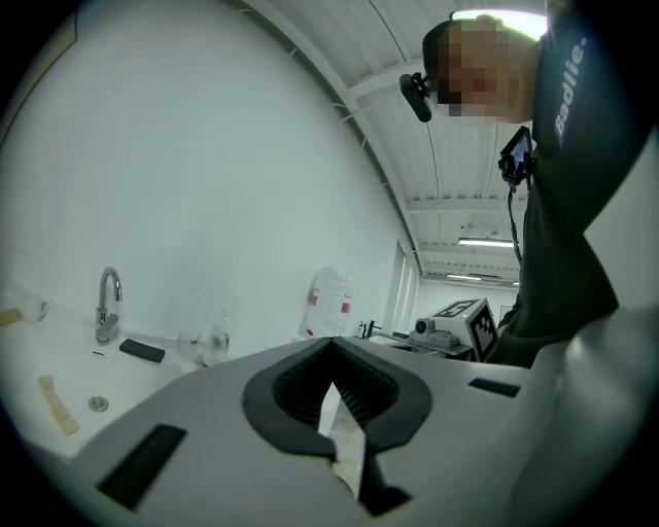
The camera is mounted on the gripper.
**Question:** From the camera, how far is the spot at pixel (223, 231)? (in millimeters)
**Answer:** 585 mm

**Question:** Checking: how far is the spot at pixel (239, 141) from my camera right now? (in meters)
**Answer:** 0.567 m

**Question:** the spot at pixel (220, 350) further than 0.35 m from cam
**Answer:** yes

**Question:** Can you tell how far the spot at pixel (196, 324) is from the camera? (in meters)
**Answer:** 0.499 m

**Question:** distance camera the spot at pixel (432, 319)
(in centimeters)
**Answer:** 18.8 cm

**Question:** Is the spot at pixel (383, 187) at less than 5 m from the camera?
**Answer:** yes

